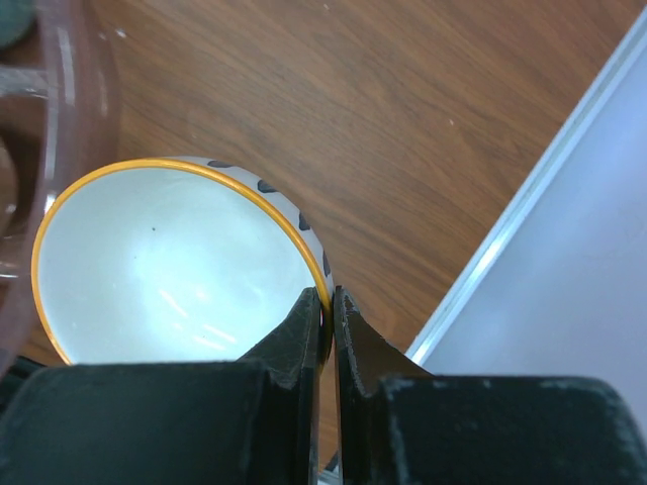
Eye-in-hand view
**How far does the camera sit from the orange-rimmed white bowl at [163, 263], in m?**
~0.176 m.

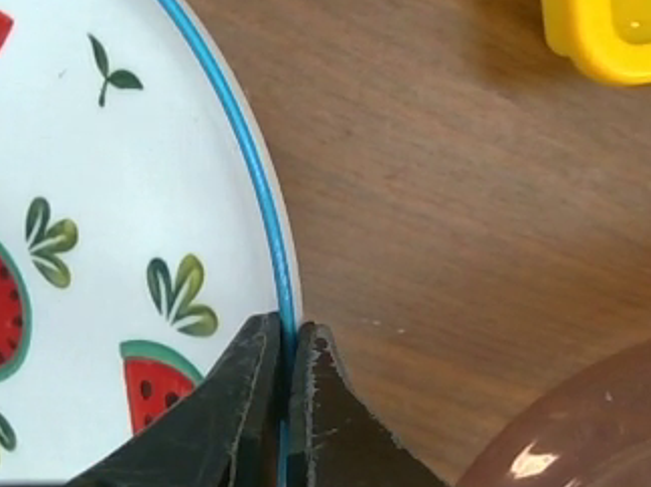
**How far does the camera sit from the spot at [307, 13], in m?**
~0.281 m.

